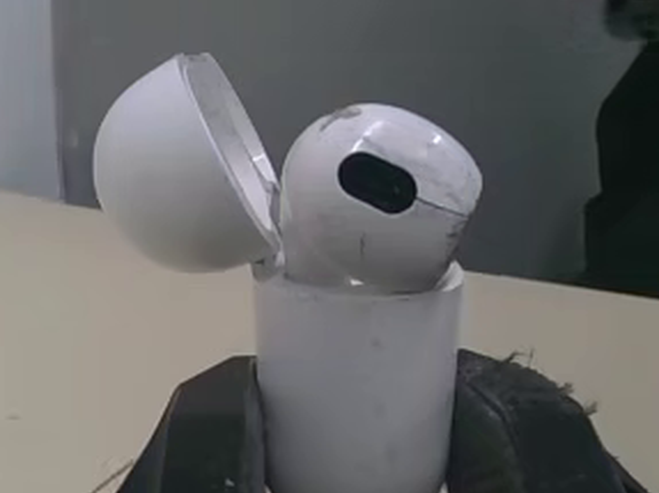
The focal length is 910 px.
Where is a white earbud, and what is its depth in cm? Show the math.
Position in the image: (380, 189)
Endpoints: (280, 187), (474, 208)
Apparent size = √((474 − 280)² + (208 − 187)²) = 195 px
True size ≈ 1.7 cm
Distance = focal length × true size ÷ apparent size = 910 × 1.7 ÷ 195 = 7.9 cm
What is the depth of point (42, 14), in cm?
79.1
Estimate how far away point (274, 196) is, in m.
0.083
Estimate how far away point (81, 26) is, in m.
0.837
